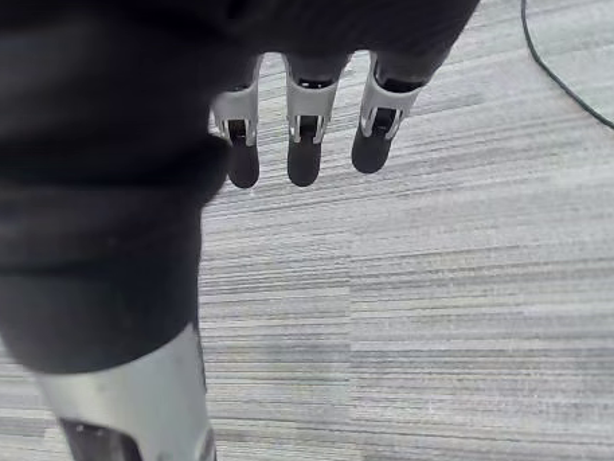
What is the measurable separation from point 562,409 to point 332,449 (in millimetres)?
295

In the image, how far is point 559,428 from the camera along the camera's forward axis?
1.625 ft

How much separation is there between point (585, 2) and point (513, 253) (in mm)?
487

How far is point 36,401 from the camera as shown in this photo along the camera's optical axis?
79.2 cm

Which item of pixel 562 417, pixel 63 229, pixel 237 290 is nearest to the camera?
pixel 63 229

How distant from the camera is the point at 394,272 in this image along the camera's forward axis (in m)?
0.657

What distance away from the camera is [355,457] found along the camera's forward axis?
1.778 ft

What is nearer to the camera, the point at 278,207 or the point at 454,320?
the point at 454,320

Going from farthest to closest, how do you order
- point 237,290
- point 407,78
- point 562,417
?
point 237,290
point 562,417
point 407,78

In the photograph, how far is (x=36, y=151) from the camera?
0.038 meters

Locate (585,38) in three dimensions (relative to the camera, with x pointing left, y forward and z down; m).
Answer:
(-0.457, 0.739, -0.314)

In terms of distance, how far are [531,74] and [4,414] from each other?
1.248 m

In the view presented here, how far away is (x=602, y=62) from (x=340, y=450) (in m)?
0.729

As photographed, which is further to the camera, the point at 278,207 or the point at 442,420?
the point at 278,207

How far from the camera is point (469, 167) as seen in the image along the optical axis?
70.3 centimetres

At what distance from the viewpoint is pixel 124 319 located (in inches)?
1.86

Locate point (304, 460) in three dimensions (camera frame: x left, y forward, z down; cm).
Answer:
(0.3, 56.0, 33.5)

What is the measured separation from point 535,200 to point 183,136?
27.23 inches

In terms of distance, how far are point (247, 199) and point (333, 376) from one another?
414 mm

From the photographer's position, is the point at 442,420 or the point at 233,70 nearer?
the point at 233,70

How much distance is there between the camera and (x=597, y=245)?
0.582m

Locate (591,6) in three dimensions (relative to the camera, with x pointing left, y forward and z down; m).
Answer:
(-0.482, 0.765, -0.379)

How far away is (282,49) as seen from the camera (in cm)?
5.5
